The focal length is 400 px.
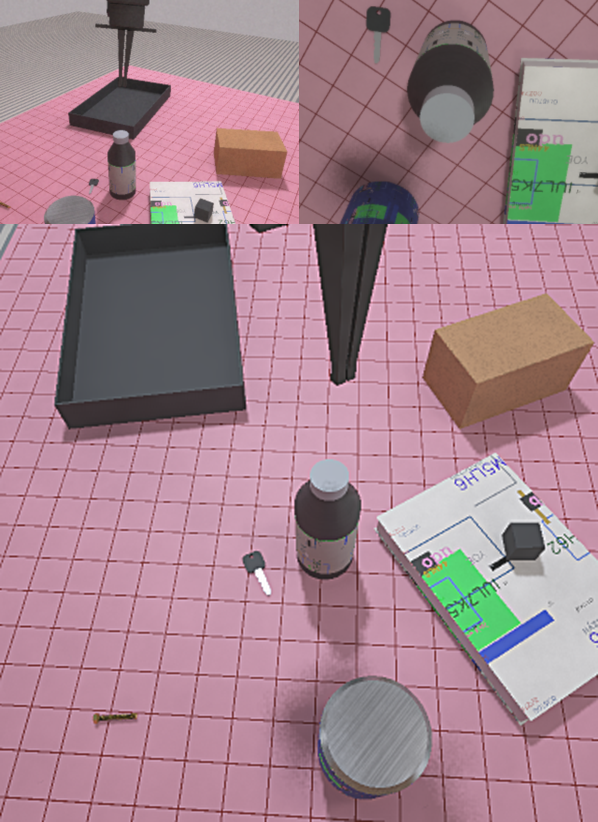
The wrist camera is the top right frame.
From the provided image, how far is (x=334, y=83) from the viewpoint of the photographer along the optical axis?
1.198 feet

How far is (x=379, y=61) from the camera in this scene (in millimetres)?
355

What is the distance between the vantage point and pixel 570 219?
382 mm

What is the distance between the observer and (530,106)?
339mm

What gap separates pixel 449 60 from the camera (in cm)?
24.3

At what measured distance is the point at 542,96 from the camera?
335mm
